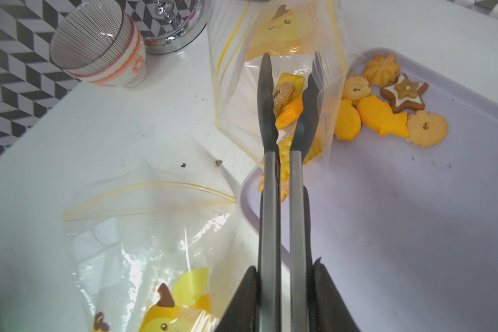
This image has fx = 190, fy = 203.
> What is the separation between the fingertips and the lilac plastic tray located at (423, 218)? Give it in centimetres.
Roughly 18.1 centimetres
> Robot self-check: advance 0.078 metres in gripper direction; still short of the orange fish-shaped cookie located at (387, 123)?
Yes
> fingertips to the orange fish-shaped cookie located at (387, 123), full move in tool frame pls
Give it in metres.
Right: 0.130 metres; up: 0.031 metres; forward: 0.148 metres
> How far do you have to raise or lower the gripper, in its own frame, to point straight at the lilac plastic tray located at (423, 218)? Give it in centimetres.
Down: 4.3 centimetres
